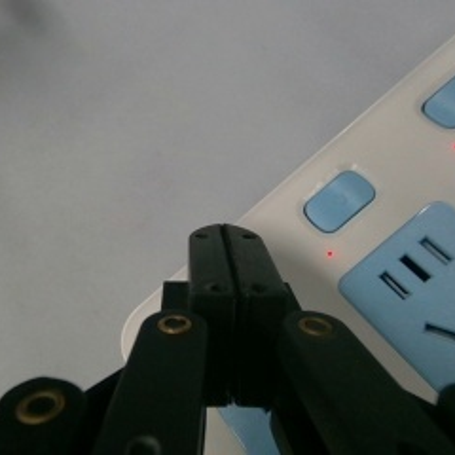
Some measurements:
<question>How wide is the blue button, so I know how far to open the claw?</question>
<answer>0.4in.</answer>
<question>how far the blue button at (338, 200) from the blue socket at (454, 281)
Options: 0.8in | 1.3in | 3.4in | 2.1in</question>
<answer>1.3in</answer>
<question>please estimate depth for the blue button
Options: 38.9in | 18.8in | 9.1in | 4.4in</question>
<answer>4.4in</answer>
<question>So how far away from us is the blue socket in this picture?
Options: 2.2in | 3.7in | 1.3in</question>
<answer>3.7in</answer>
